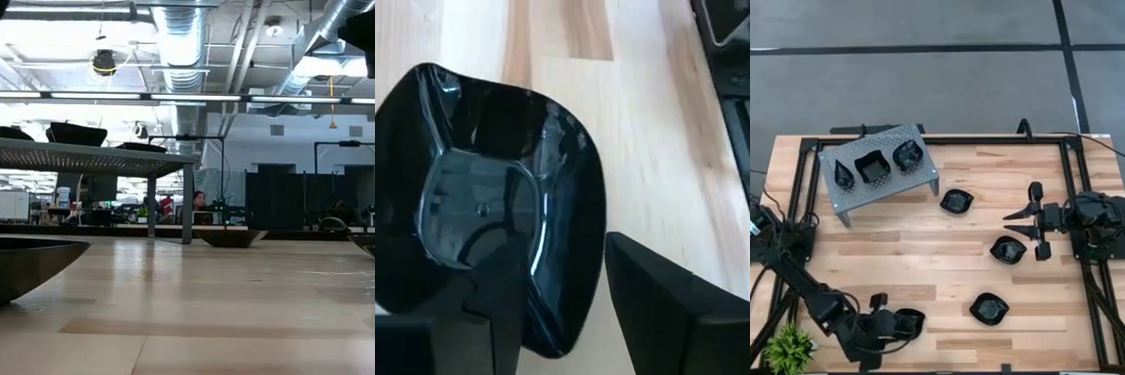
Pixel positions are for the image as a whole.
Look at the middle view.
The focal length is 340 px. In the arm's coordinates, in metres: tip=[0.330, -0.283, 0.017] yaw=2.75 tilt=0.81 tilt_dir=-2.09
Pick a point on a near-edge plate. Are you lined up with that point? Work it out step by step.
Near-edge plate: pixel (464, 197)
Where the gripper would land if lowered straight down: (561, 262)
Error right in the picture ≈ -0.036 m
Error up in the picture ≈ 0.023 m
Picture right, in the arm's axes = (cos(yaw), sin(yaw)) = (cos(2.75), sin(2.75)) = (-0.924, 0.382)
Picture up, in the arm's axes = (-sin(yaw), cos(yaw)) = (-0.382, -0.924)
Move = error right × picture right + error up × picture up = -0.036 × (-0.924, 0.382) + 0.023 × (-0.382, -0.924) = (0.024, -0.035) m
New position = tip + move = (0.330, -0.283) + (0.024, -0.035) = (0.354, -0.318) m
Distance to move = √(0.024² + (-0.035)²) = 0.042 m
Lined up (within 0.02 m)? 0.042 ≥ 0.02, so no
